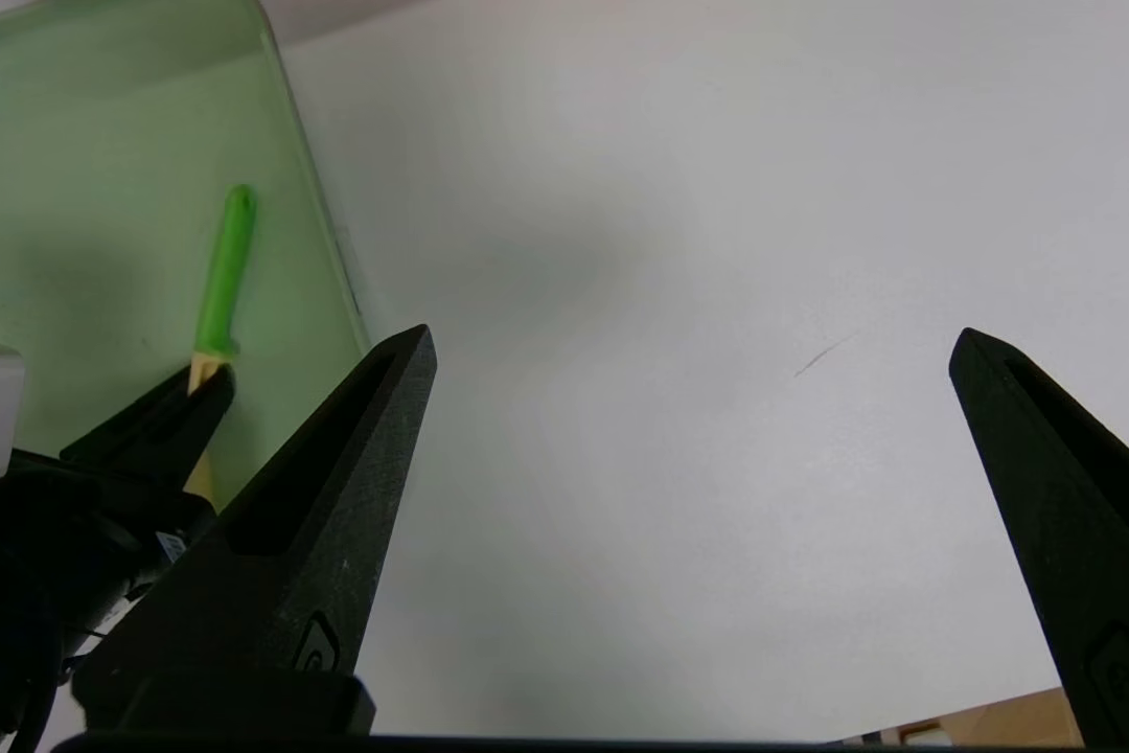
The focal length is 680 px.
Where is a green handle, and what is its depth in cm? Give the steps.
Location: (237, 215)
Endpoints: (213, 354), (239, 185)
Apparent span = √((239 - 213)² + (354 - 185)²) = 171 px
True span ≈ 8.1 cm
Depth = focal length × true span / apparent span = 680 × 8.1 / 171 = 32.2 cm
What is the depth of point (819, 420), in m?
0.321
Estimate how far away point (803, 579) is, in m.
0.329
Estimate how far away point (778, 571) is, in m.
0.329
